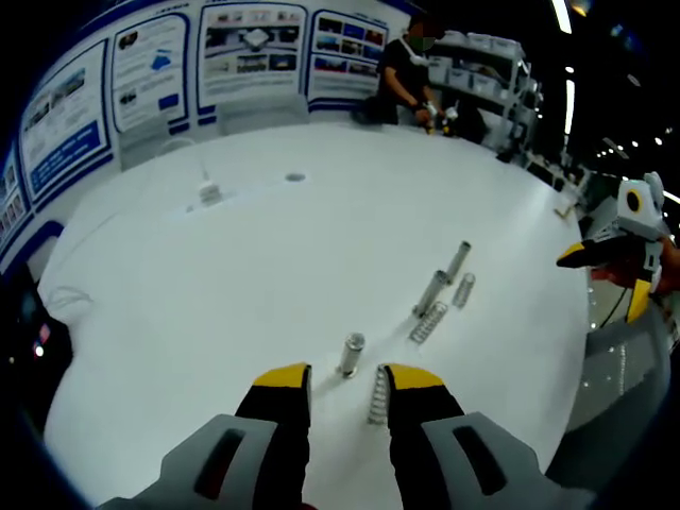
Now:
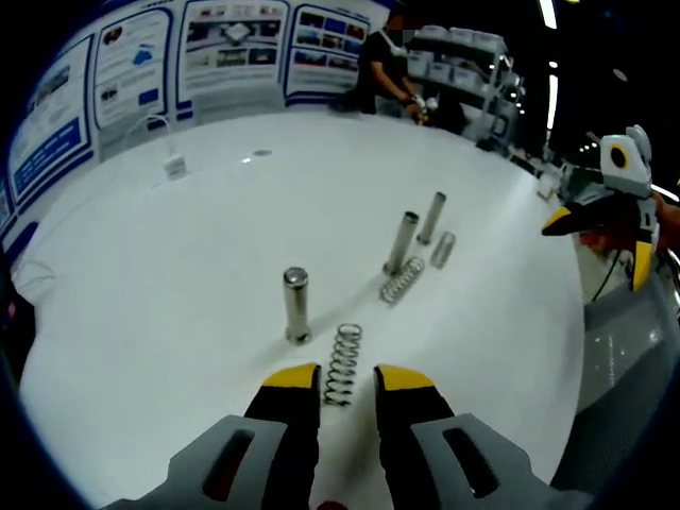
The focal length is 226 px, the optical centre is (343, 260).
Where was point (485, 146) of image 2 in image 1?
[504, 158]
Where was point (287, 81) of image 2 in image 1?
[308, 87]
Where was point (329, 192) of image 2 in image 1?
[363, 228]
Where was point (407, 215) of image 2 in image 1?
[438, 273]
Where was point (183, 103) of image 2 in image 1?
[204, 108]
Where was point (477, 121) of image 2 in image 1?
[497, 129]
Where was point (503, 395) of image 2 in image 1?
[501, 418]
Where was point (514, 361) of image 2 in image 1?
[515, 390]
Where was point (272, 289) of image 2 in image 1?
[321, 331]
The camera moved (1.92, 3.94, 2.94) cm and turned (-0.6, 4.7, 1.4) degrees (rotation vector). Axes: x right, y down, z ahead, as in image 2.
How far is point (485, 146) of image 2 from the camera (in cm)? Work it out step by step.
In image 1: (504, 158)
Lens distortion: too large to triangulate
Estimated depth ≈ 109.7 cm
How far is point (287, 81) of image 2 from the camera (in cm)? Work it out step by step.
In image 1: (308, 87)
Lens distortion: too large to triangulate
Estimated depth ≈ 160.0 cm
